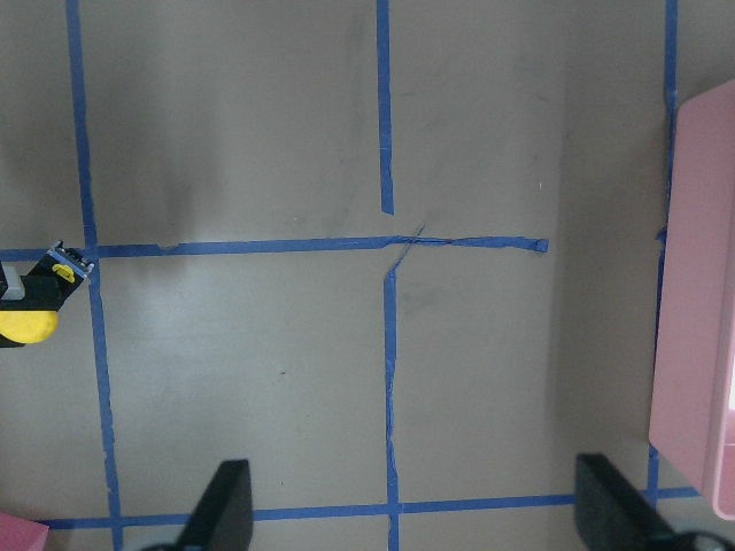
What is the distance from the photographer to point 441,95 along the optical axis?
16.97 inches

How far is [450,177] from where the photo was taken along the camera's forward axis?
1.438 feet

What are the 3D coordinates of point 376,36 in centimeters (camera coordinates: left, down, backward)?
(-0.6, -19.2, -42.4)

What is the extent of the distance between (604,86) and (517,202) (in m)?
0.117

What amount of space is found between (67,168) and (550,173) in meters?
0.392

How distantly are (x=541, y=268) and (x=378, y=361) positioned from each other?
15.8 cm

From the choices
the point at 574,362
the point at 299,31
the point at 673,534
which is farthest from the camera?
the point at 574,362

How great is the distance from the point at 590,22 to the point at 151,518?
0.554 m

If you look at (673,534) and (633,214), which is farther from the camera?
(633,214)

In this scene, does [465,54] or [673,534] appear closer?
[673,534]

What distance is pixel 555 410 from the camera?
0.462 meters

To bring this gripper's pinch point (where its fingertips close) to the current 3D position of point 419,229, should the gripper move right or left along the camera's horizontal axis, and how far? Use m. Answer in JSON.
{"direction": "right", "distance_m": 0.030}

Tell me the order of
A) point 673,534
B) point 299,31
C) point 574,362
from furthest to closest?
point 574,362
point 299,31
point 673,534

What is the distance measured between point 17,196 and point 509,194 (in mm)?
398

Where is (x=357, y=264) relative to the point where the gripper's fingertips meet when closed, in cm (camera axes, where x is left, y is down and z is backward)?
(2.2, -6.8, -28.2)

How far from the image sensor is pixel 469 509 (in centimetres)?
46.9

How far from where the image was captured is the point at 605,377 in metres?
0.461

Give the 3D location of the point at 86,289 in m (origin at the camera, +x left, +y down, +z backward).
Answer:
(0.231, 0.010, -0.436)

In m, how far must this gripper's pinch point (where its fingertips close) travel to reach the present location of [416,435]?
0.311

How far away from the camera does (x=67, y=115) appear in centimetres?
42.1

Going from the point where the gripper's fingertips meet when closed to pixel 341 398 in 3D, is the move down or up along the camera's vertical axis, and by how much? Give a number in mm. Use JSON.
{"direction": "down", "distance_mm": 46}

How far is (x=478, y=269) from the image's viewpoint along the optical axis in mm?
447

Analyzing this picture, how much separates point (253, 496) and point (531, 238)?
1.063ft

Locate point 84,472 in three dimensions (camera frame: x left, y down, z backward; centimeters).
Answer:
(24.2, 16.6, -45.2)

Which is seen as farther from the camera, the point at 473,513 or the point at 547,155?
the point at 473,513

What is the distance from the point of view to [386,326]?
449 millimetres

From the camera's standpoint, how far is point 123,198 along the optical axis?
430mm
